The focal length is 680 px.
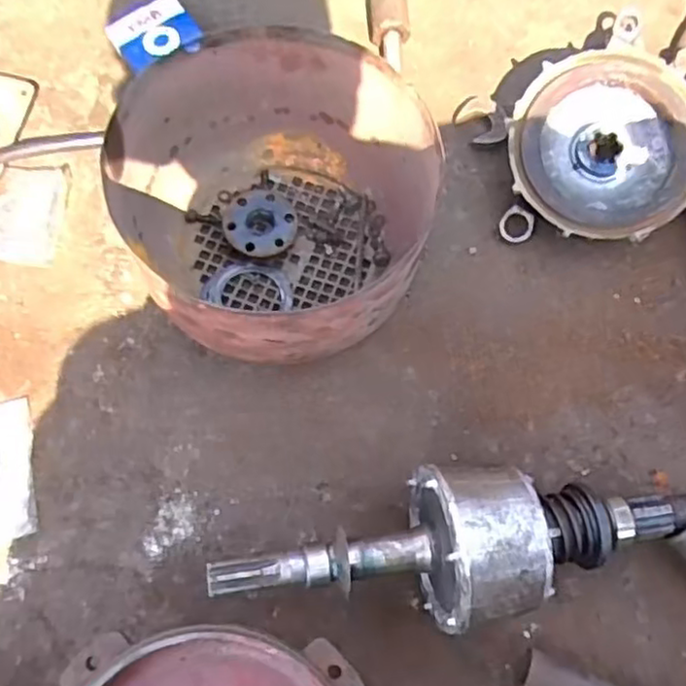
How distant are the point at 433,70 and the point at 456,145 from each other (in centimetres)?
7.4

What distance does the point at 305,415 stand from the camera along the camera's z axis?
0.494 meters

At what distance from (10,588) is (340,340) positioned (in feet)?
0.909

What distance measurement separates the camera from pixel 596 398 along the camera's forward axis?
50.8 cm

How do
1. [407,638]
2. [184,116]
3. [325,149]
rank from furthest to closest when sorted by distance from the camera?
[325,149]
[184,116]
[407,638]

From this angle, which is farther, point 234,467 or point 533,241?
point 533,241

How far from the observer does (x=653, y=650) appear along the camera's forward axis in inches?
17.90

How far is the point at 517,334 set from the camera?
521 mm

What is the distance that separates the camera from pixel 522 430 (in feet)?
1.639

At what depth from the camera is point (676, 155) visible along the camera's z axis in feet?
1.716

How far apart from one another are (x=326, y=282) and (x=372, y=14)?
0.241 metres

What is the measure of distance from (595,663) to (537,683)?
0.167 feet

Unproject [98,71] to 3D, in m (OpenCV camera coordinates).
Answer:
(-0.208, -0.231, 0.581)

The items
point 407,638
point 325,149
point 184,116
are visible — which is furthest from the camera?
point 325,149

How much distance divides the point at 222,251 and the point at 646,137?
0.347m

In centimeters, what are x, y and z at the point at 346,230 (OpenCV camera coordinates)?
(0.3, -8.9, 54.4)

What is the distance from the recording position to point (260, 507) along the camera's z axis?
0.476 metres

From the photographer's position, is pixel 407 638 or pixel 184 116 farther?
pixel 184 116

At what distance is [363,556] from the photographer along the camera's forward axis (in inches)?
15.84

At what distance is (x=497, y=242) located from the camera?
1.790 feet

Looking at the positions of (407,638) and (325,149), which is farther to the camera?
(325,149)

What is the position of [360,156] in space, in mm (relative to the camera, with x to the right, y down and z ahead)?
(13, -147, 541)

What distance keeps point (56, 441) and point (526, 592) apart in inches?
13.03
